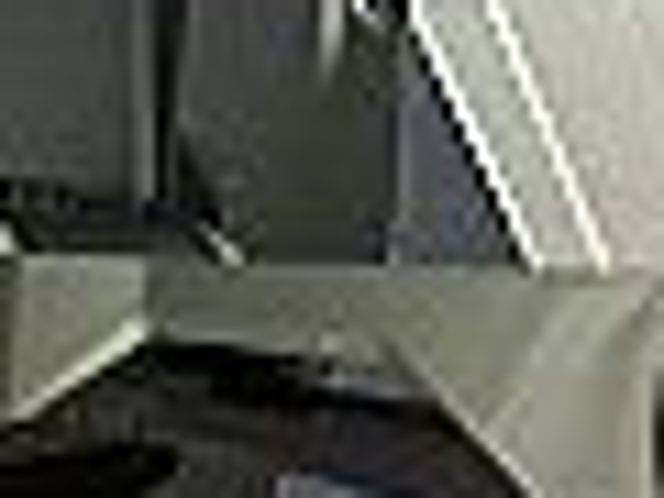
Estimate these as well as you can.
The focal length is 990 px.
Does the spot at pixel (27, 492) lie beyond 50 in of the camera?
no

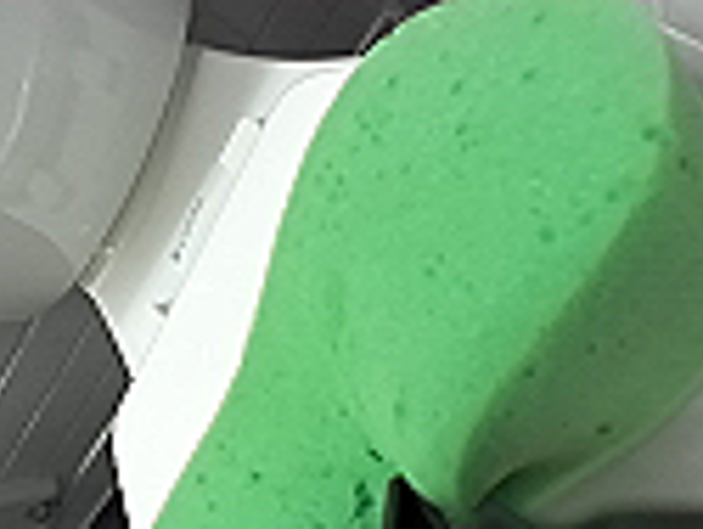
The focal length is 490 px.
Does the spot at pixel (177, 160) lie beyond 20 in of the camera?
no

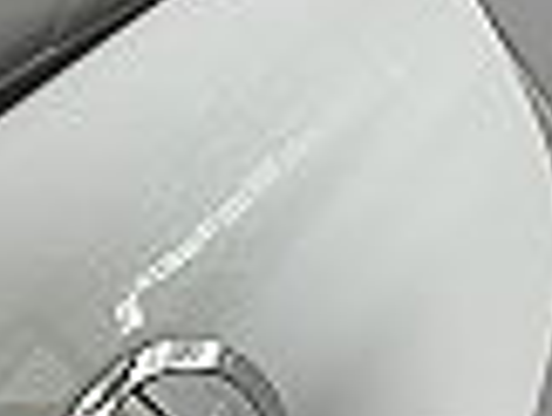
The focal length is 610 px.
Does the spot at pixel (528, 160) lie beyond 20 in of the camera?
no

